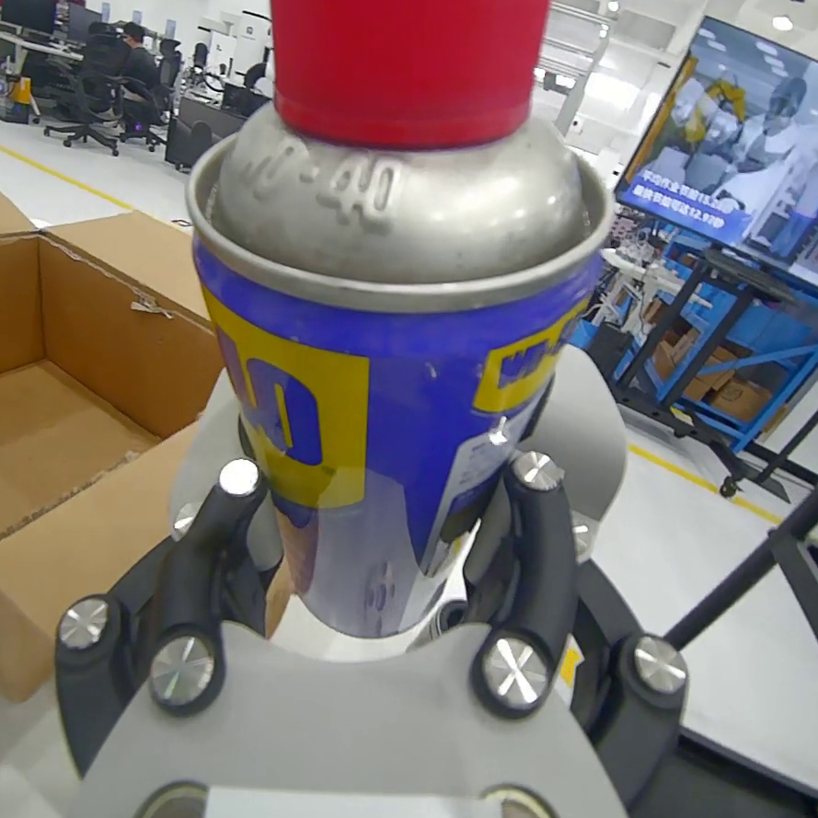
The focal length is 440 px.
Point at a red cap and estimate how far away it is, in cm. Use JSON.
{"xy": [409, 19], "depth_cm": 4.4}
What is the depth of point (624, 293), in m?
2.983
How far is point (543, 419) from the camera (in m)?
0.092
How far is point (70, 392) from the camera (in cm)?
47.3
